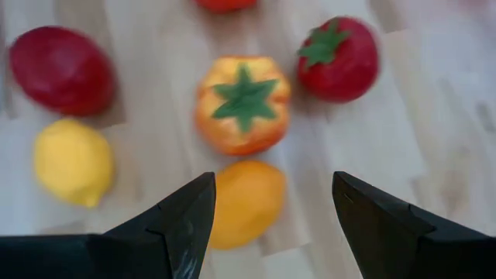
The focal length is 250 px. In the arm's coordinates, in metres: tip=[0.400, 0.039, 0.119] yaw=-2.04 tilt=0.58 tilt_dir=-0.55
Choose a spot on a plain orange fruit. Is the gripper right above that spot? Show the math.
Plain orange fruit: at (247, 203)
Going straight down, the gripper lands at: (261, 191)
Error right in the image: about -0.010 m
Error up in the image: about -0.009 m
Image right, in the arm's axes = (cos(yaw), sin(yaw)) = (cos(-2.04), sin(-2.04)) = (-0.452, -0.892)
Image up, in the arm's axes = (-sin(yaw), cos(yaw)) = (0.892, -0.452)
Move = error right * image right + error up * image up = -0.010 * (-0.452, -0.892) + (-0.009) * (0.892, -0.452) = (-0.004, 0.013) m
New position = tip + move = (0.400, 0.039) + (-0.004, 0.013) = (0.396, 0.052) m
Length of the move = sqrt((-0.004)^2 + 0.013^2) = 0.014 m
Lined up (within 0.02 m)? 0.014 < 0.02, so yes
